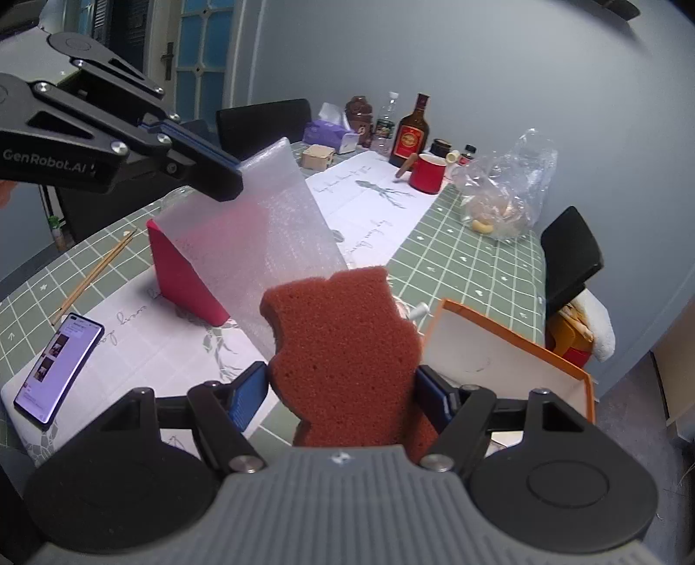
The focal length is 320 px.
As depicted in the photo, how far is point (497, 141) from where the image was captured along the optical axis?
0.909 meters

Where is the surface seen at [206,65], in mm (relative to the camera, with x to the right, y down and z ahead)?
(-724, -1211, 1313)

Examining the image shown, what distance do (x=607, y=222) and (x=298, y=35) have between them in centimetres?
135.0

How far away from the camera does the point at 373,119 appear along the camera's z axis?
41.34 inches

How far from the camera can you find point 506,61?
2.411 ft

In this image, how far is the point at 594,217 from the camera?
865 mm

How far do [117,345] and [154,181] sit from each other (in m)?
0.426

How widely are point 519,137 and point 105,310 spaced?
45.73 inches

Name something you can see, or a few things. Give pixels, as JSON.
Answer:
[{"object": "phone", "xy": [59, 370]}]

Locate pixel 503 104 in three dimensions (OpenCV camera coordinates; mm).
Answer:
(519, -608, 826)

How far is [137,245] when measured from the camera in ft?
1.549

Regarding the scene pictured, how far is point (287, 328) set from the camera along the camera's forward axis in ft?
0.426

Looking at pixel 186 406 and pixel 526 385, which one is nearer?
pixel 186 406

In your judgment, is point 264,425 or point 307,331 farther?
point 264,425

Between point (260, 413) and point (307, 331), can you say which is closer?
point (307, 331)

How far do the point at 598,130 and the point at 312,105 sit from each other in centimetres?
105.5

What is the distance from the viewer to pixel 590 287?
3.290ft

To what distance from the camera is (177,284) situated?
374mm
